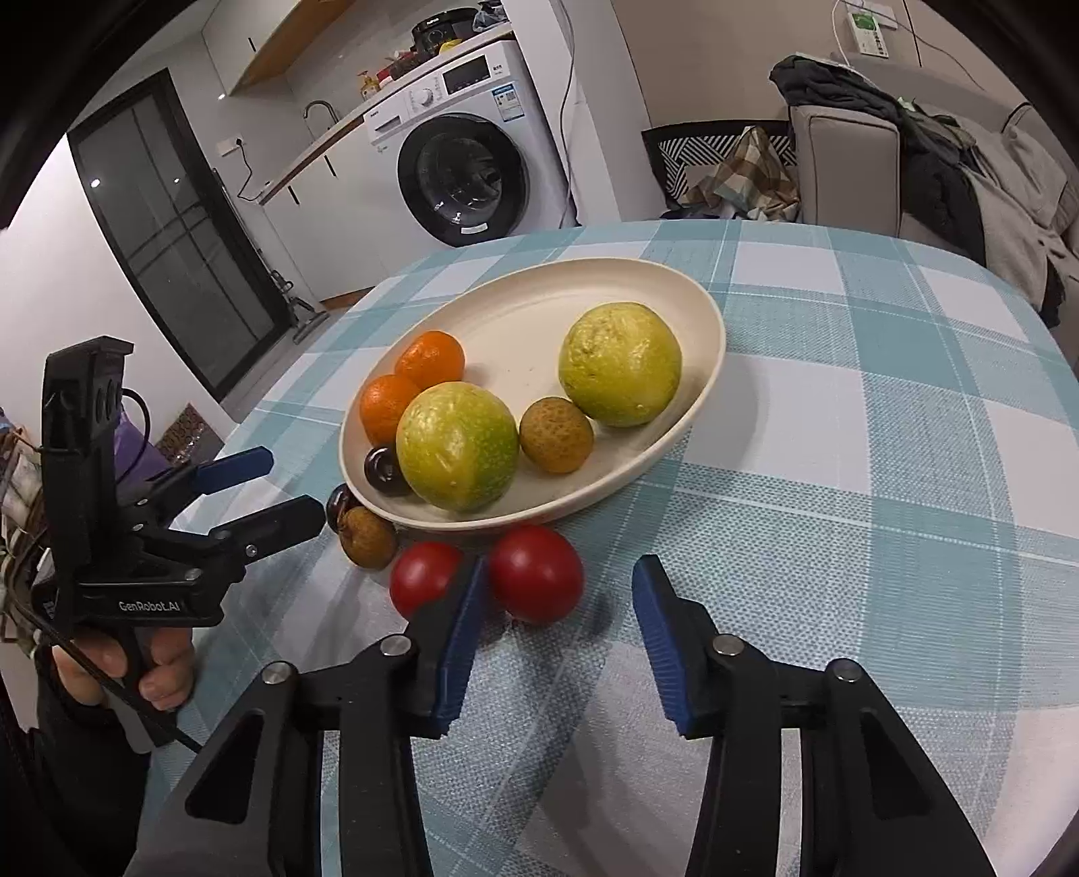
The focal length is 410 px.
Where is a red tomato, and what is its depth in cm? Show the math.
Position in the image: (537, 573)
Endpoints: (500, 539), (571, 610)
Span in the image = sqrt((571 - 500)^2 + (610 - 539)^2) = 100 px
Real span ≈ 3.2 cm
Distance from the camera = focal length * real span / span in the image = 410 * 3.2 / 100 = 13.1 cm
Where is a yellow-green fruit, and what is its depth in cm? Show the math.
Position in the image: (455, 434)
Endpoints: (457, 382), (457, 511)
Span in the image = 511 - 382 = 129 px
Real span ≈ 4.9 cm
Distance from the camera = focal length * real span / span in the image = 410 * 4.9 / 129 = 15.6 cm
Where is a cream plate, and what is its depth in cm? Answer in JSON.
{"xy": [511, 324], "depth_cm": 27.3}
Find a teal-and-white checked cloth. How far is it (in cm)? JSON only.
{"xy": [870, 491], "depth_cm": 12.9}
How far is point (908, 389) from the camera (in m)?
0.149
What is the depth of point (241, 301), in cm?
178.2
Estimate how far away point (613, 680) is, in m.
0.119
